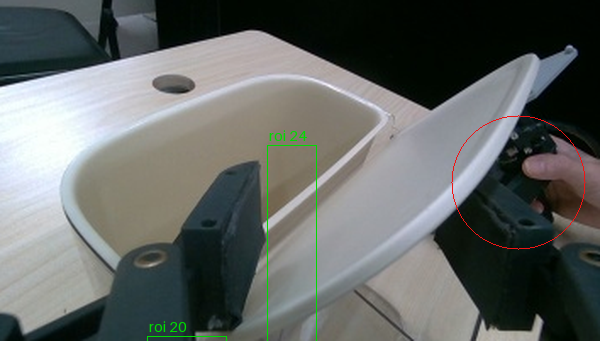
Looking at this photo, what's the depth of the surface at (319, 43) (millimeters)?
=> 994 mm
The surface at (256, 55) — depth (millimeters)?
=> 569 mm
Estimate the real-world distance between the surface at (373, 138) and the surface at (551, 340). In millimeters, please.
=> 135 mm
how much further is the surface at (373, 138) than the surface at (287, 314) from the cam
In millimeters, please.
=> 115 mm
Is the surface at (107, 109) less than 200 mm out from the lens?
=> no
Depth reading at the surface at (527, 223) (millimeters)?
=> 71 mm
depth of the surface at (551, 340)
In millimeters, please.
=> 66 mm
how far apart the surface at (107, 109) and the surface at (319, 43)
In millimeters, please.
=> 713 mm
